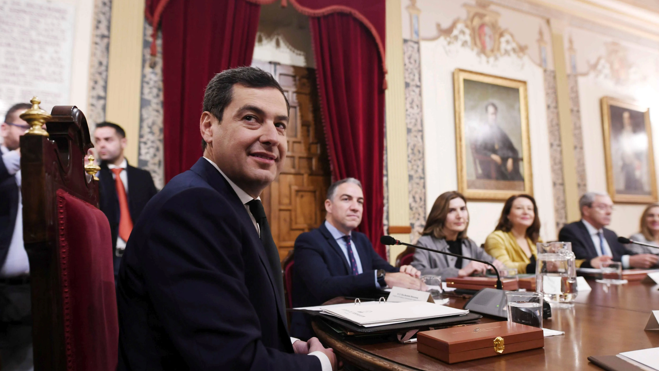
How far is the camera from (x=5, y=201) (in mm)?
2553

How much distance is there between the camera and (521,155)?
17.5 feet

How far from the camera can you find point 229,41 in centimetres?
382

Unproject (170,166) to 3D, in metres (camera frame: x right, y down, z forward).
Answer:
(-1.30, -0.16, 3.59)

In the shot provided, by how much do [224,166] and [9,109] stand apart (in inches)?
111

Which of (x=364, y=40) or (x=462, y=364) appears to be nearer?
(x=462, y=364)

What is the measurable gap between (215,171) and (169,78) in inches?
113

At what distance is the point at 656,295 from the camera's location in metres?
1.91

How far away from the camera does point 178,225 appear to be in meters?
0.89

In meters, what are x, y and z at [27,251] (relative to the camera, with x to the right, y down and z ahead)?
(-0.53, 0.11, 0.77)

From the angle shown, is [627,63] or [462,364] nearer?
[462,364]

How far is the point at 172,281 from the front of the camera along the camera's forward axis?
0.85 metres

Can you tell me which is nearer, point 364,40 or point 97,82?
point 97,82

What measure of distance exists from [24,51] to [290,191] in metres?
2.41

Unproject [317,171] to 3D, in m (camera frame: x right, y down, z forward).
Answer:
(-0.12, -0.14, 4.51)

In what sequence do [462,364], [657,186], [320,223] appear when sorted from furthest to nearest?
[657,186] > [320,223] > [462,364]

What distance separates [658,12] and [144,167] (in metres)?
7.42

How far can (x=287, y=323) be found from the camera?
106 centimetres

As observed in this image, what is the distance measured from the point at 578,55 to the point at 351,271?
5.27 metres

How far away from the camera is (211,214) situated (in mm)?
912

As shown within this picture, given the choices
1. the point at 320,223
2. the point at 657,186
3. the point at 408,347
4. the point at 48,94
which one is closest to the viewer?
the point at 408,347

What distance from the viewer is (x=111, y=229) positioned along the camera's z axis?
2.96 m

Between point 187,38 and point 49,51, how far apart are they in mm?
1019
